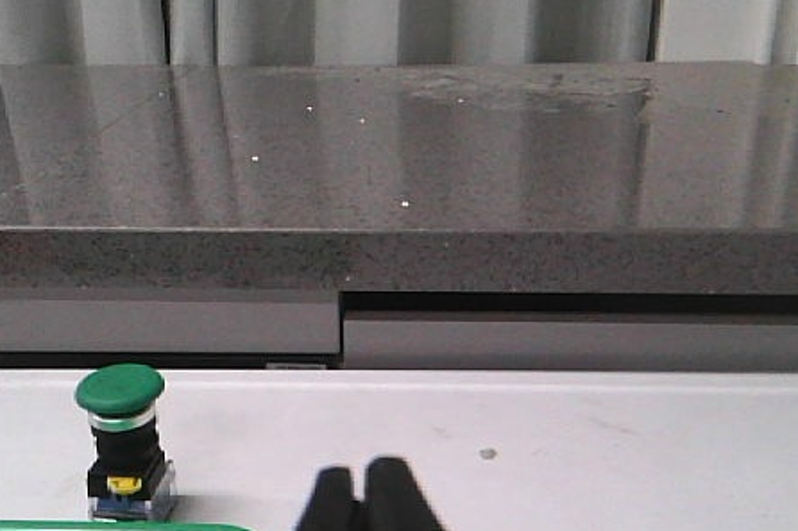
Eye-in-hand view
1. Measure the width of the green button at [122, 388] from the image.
Approx. 37 millimeters
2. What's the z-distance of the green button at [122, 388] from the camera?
Approx. 390 millimeters
